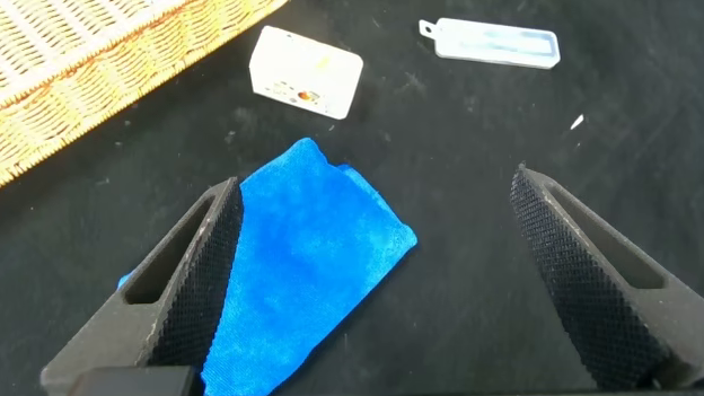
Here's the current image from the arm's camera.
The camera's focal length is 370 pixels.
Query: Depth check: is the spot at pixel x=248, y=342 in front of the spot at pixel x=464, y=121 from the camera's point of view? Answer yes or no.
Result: yes
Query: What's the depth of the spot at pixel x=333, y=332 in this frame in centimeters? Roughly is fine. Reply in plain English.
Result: The estimated depth of the spot at pixel x=333, y=332 from the camera is 26 cm.
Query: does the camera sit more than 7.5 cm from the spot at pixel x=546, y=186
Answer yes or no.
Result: yes
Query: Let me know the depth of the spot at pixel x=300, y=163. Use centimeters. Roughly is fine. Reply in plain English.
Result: The depth of the spot at pixel x=300, y=163 is 24 cm.
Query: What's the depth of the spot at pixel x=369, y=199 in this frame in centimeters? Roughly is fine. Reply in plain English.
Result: Relative to the camera, the spot at pixel x=369, y=199 sits at a depth of 26 cm.
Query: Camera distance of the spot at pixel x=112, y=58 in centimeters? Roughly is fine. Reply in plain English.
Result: The spot at pixel x=112, y=58 is at a depth of 23 cm.
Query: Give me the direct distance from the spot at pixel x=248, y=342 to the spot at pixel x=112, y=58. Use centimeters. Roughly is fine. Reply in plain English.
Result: The spot at pixel x=248, y=342 and the spot at pixel x=112, y=58 sit about 20 cm from each other.
